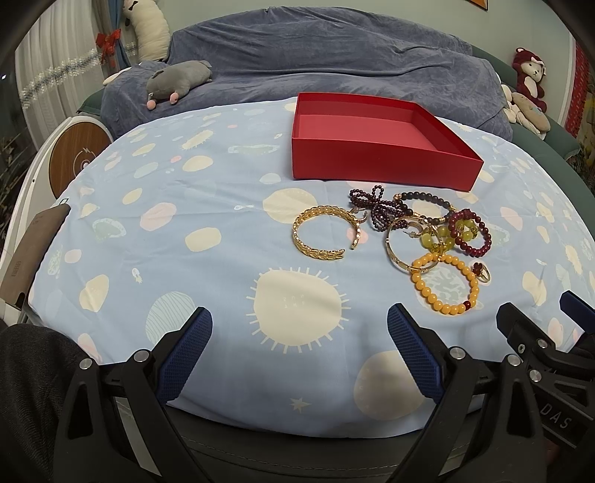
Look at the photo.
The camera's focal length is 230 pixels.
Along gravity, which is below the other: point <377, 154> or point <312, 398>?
Point <312, 398>
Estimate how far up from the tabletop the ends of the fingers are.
2.4 centimetres
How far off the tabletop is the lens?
14.6 centimetres
